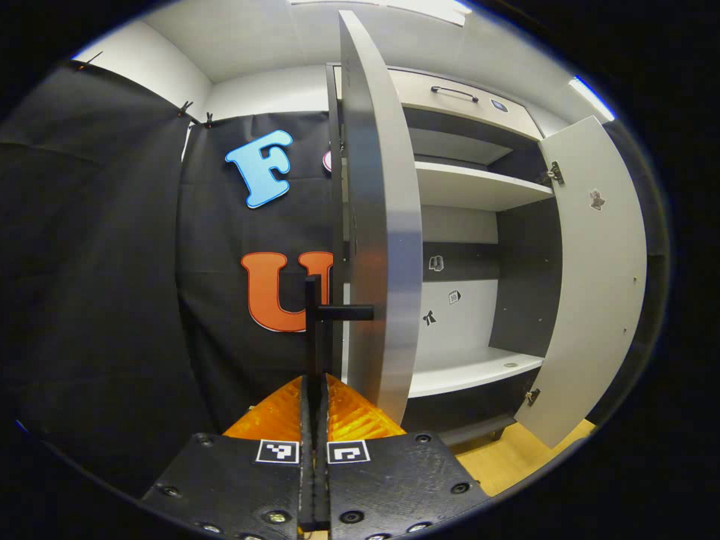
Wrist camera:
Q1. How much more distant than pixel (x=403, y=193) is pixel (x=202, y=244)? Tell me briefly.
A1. Roughly 21.7 inches farther from the camera.

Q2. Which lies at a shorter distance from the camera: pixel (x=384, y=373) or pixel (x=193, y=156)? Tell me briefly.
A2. pixel (x=384, y=373)

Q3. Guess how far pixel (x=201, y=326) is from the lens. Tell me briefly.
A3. It's roughly 26.2 inches from the lens.

